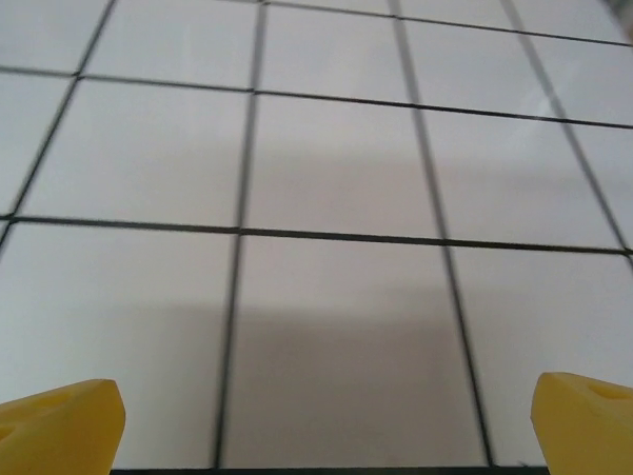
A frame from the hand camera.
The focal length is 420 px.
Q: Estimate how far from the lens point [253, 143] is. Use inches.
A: about 8.9 inches
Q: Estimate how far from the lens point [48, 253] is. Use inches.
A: about 7.0 inches
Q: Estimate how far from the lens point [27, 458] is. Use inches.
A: about 2.6 inches
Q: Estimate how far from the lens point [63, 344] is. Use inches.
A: about 6.2 inches
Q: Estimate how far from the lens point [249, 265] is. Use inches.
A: about 7.3 inches
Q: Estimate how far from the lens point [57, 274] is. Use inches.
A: about 6.8 inches
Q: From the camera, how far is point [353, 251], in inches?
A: about 7.7 inches
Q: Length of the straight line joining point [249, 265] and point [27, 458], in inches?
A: about 4.9 inches
